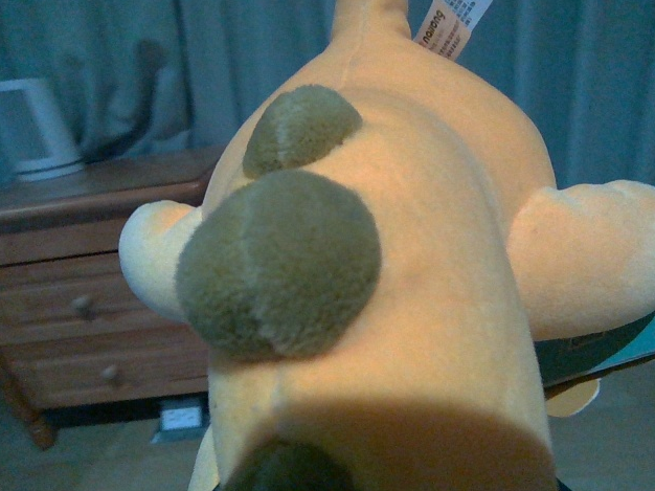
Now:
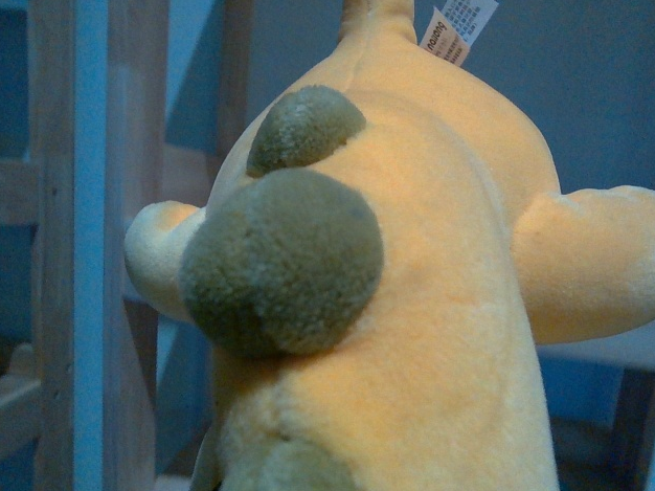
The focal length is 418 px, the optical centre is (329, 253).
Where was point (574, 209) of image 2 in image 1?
moved
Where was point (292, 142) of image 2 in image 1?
moved
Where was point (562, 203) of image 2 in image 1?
moved
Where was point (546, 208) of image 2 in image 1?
moved
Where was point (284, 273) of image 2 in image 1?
moved
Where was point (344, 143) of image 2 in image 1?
moved
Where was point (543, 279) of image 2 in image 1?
moved
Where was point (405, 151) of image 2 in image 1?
moved
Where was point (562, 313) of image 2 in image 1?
moved
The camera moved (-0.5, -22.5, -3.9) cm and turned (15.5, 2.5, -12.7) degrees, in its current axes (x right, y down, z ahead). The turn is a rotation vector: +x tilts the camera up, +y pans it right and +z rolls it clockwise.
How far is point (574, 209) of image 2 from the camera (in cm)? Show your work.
Same point in image 1: it moved, so can't triangulate
Estimated depth ≈ 11.9 cm
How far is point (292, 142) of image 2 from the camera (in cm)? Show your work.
Same point in image 1: it moved, so can't triangulate
Estimated depth ≈ 7.3 cm
